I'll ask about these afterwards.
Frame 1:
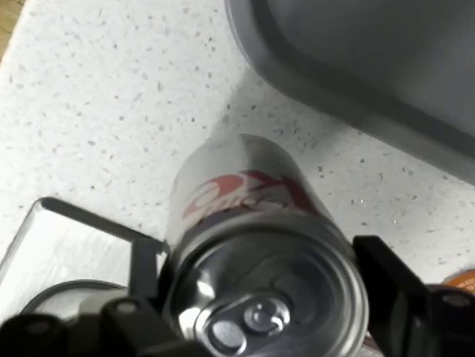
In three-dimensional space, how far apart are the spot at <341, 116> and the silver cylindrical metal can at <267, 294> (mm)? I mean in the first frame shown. 154 mm
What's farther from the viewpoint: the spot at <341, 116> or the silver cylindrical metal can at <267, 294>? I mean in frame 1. the spot at <341, 116>
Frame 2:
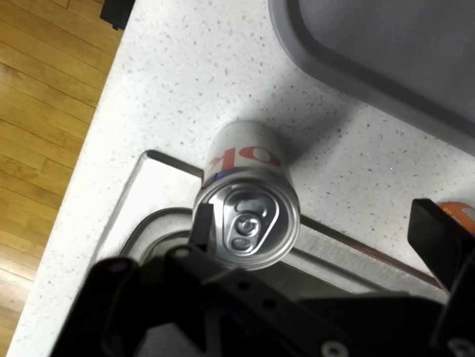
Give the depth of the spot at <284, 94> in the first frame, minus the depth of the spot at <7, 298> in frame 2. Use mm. -1208 mm
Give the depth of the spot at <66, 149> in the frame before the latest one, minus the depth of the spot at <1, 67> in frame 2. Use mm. -830 mm
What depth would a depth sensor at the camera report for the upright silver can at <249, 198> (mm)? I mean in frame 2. 182 mm
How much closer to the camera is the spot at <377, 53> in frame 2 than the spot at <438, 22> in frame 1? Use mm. 41 mm
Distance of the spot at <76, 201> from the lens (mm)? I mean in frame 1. 289 mm
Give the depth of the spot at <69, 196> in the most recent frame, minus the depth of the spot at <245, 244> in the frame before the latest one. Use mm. 156 mm
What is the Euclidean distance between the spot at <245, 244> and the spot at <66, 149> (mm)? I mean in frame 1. 168 mm
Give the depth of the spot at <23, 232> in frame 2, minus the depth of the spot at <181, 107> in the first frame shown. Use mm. 1068 mm
